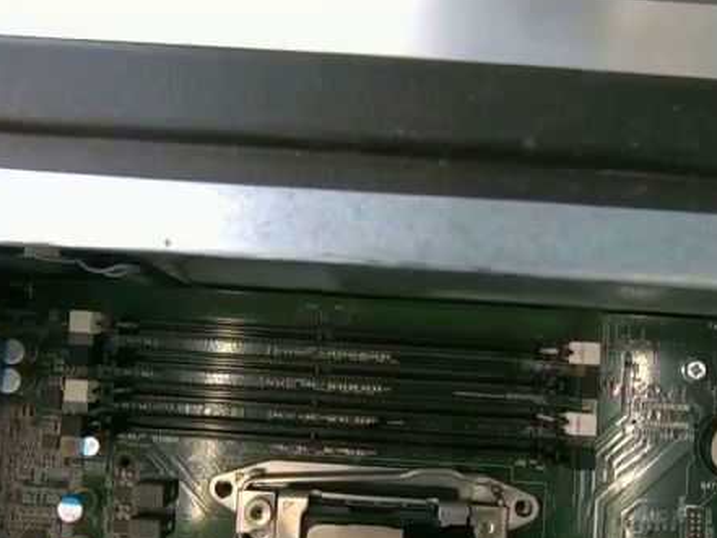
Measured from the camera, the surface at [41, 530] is 20 centimetres away.
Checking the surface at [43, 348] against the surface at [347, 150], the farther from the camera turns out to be the surface at [43, 348].
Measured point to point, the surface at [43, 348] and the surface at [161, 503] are 6 centimetres apart.
